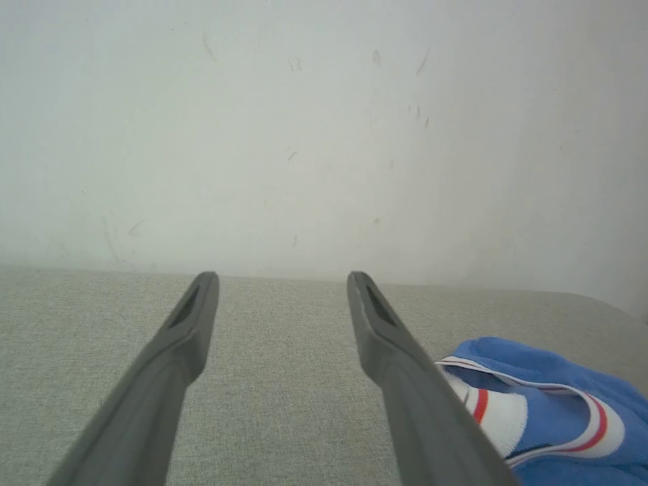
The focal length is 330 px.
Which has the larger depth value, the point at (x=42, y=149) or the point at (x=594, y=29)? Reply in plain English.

The point at (x=594, y=29), by depth.

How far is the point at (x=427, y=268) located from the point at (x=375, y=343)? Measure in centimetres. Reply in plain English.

~55.2 cm

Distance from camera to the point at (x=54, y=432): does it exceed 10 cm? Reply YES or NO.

YES.

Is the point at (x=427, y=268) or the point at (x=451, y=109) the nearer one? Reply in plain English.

The point at (x=451, y=109) is in front.

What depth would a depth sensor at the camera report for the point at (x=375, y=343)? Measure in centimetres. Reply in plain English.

8.0 cm from the camera.

